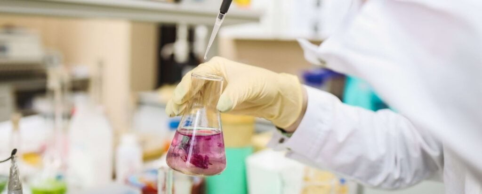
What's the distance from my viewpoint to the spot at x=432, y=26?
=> Approx. 71.5 centimeters.
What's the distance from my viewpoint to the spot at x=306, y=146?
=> Approx. 93.7 centimeters.
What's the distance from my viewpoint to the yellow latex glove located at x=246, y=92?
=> Approx. 80.3 centimeters.
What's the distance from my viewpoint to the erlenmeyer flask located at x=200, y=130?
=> Approx. 78.5 centimeters.
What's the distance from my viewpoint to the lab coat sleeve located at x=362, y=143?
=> Approx. 96.1 centimeters.
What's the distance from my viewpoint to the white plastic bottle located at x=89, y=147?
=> Approx. 116.4 centimeters.
